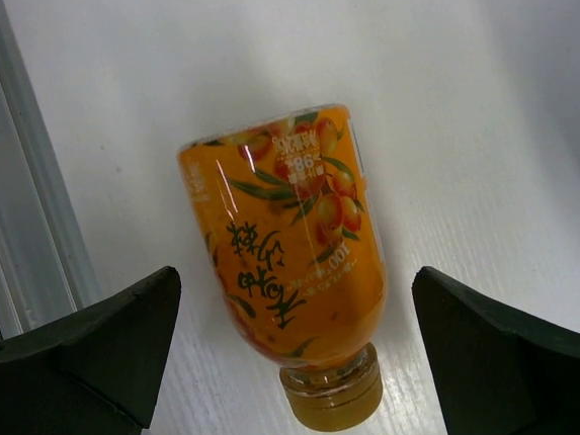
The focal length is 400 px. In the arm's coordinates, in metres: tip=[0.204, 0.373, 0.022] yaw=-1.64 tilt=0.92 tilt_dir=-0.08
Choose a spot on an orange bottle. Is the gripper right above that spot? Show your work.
Orange bottle: pixel (286, 264)
Spot straight below the gripper: (296, 277)
Gap right in the picture ≈ -0.003 m
Gap up in the picture ≈ 0.006 m
Picture right, in the arm's axes = (cos(yaw), sin(yaw)) = (cos(-1.64), sin(-1.64)) = (-0.069, -0.998)
Picture up, in the arm's axes = (-sin(yaw), cos(yaw)) = (0.998, -0.069)
Move = gap right * picture right + gap up * picture up = -0.003 * (-0.069, -0.998) + 0.006 * (0.998, -0.069) = (0.006, 0.003) m
Goal = tip + move = (0.204, 0.373) + (0.006, 0.003) = (0.210, 0.376) m
Length of the move = sqrt(0.006^2 + 0.003^2) = 0.007 m
Lined up (within 0.02 m)? 0.007 < 0.02, so yes
